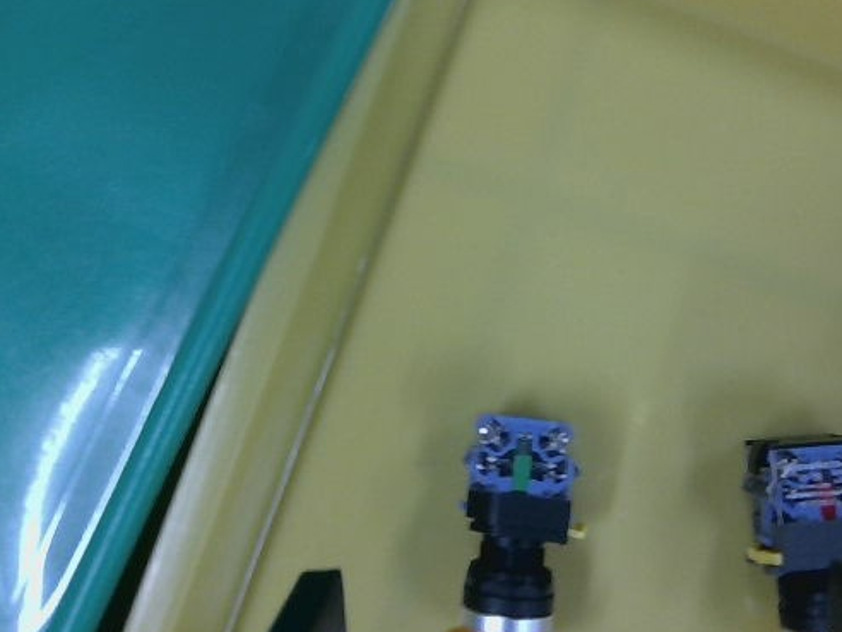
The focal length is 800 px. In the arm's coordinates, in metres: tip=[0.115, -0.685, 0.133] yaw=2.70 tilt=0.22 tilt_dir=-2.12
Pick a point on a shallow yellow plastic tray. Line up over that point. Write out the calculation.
Shallow yellow plastic tray: pixel (680, 182)
Where the gripper would land: (556, 514)
Offset right in the picture: about 0.049 m
Offset up in the picture: about 0.109 m
Picture right, in the arm's axes = (cos(yaw), sin(yaw)) = (cos(2.70), sin(2.70)) = (-0.904, 0.427)
Picture up, in the arm's axes = (-sin(yaw), cos(yaw)) = (-0.427, -0.904)
Move = offset right * picture right + offset up * picture up = 0.049 * (-0.904, 0.427) + 0.109 * (-0.427, -0.904) = (-0.091, -0.078) m
New position = tip + move = (0.115, -0.685) + (-0.091, -0.078) = (0.024, -0.763) m
Distance to move = sqrt((-0.091)^2 + (-0.078)^2) = 0.120 m
Lined up before moving (within 0.02 m)? 0.120 >= 0.02, so no
